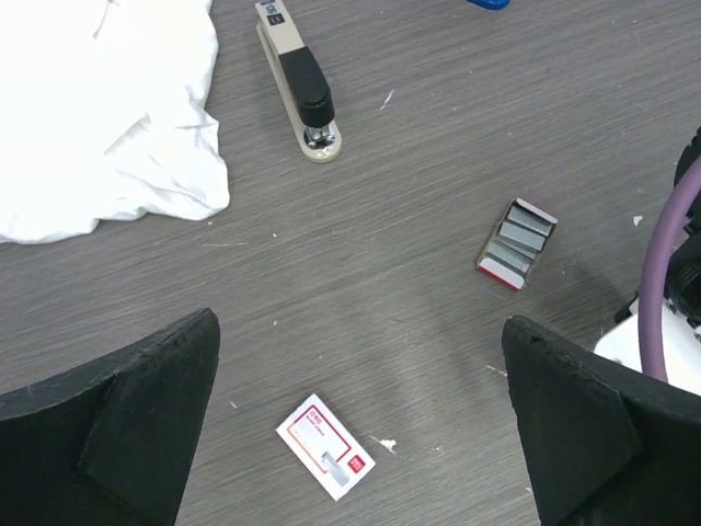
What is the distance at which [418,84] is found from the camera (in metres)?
0.429

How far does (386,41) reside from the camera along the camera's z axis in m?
0.441

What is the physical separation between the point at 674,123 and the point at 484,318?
0.836ft

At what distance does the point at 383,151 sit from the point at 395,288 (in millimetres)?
122

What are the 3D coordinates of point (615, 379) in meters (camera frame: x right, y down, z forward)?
(0.051, 0.022, 0.088)

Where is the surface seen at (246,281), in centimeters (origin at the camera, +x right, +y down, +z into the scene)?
(-8.4, 1.5, 38.7)

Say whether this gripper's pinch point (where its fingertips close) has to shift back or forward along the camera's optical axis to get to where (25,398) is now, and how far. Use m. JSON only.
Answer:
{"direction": "back", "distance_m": 0.067}

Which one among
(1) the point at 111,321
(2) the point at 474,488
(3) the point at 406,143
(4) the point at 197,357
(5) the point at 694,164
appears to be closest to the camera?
(4) the point at 197,357

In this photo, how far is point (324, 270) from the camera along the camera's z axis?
388 mm

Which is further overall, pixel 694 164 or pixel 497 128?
pixel 497 128

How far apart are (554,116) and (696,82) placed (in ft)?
0.463

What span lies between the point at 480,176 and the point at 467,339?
140mm

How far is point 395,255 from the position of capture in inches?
15.34

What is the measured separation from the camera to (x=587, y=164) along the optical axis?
1.332ft

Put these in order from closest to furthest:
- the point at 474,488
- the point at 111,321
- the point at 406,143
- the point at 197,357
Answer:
the point at 197,357, the point at 474,488, the point at 111,321, the point at 406,143

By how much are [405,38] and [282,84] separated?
0.420 feet

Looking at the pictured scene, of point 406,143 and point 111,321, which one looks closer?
point 111,321

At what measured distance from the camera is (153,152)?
0.383 m

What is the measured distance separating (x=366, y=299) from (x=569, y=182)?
0.203 m

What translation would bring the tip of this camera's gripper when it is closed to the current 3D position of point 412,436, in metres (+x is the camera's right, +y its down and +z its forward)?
(0.045, 0.112, 0.205)

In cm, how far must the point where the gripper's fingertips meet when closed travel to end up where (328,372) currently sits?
22.9

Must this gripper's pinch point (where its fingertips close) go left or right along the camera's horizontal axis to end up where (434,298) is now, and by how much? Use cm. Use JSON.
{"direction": "right", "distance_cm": 6.5}

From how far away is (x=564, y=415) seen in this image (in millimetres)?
100

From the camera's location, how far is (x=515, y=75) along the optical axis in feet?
1.410

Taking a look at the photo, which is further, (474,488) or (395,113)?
(395,113)

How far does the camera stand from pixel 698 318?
9.57 inches

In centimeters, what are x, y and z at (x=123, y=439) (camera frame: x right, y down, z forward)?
(-4.4, 3.4, 9.1)
